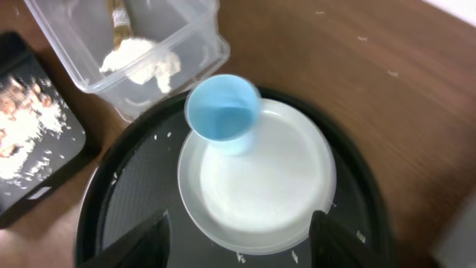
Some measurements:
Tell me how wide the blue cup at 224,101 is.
~7.8cm.
